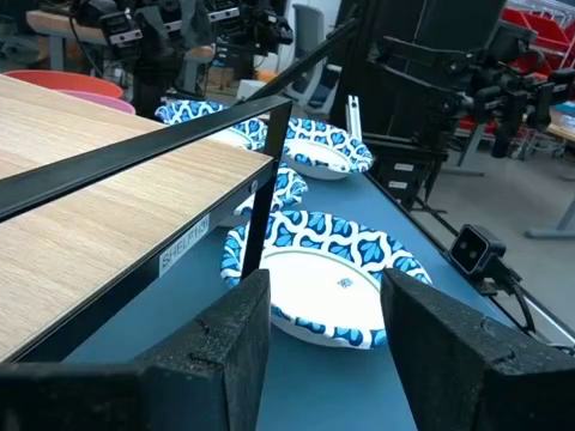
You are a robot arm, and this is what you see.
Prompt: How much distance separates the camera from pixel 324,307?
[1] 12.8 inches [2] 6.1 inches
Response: 1

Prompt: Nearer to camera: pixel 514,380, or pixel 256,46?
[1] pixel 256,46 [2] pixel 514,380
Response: 2

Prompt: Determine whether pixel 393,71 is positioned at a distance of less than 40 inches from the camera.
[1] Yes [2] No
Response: 1

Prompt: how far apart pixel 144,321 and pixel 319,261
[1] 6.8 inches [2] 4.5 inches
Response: 1

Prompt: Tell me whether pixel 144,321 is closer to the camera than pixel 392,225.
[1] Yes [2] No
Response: 1

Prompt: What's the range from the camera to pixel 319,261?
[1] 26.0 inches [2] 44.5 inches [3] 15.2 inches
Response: 3

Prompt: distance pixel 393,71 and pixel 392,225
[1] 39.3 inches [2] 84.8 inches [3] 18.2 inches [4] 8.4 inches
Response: 3

